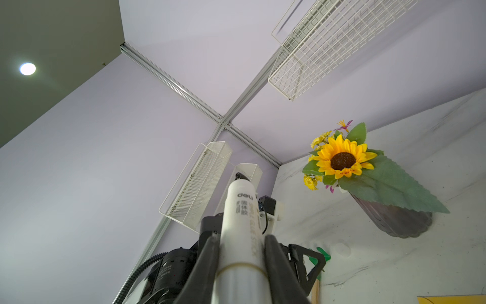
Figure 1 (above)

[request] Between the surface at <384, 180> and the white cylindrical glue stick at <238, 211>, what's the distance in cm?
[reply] Approx. 21.8 centimeters
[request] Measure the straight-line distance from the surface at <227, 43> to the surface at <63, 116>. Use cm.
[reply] Approx. 63.4 centimeters
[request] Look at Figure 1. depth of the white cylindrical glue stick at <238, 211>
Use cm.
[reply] Approx. 9.8 centimeters
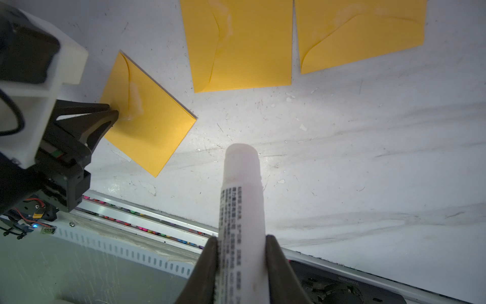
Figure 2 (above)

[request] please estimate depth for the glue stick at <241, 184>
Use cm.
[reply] Approx. 9.1 centimeters
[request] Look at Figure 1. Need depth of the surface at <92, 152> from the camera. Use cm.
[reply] Approx. 62.1 centimeters
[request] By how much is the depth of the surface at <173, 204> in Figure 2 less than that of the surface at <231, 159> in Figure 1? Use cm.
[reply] 60.6 centimeters
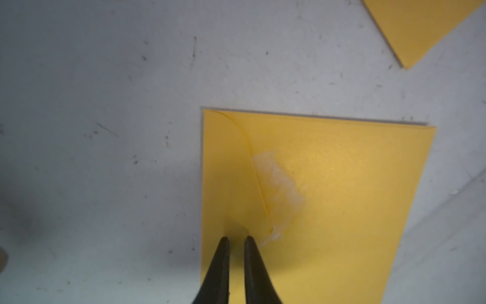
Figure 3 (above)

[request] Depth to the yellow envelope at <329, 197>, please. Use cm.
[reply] Approx. 8.9 centimeters
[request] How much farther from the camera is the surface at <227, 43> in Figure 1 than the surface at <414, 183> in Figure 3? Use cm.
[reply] 47.8 centimeters
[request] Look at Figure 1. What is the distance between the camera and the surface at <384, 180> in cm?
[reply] Approx. 21.6 centimeters
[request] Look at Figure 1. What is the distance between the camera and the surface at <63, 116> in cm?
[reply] Approx. 61.0 centimeters
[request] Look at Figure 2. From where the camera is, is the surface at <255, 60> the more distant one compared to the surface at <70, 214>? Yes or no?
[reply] No
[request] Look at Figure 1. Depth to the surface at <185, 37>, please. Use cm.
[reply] Approx. 61.5 centimeters
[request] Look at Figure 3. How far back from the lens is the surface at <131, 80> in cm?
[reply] Approx. 8.0 centimeters
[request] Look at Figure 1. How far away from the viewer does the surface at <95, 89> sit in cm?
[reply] Approx. 67.8 centimeters
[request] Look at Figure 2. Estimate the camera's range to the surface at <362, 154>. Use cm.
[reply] Approx. 20.5 centimeters
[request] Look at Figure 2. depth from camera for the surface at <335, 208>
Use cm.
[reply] Approx. 23.6 centimeters
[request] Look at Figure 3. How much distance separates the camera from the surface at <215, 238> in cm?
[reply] Approx. 9.6 centimeters
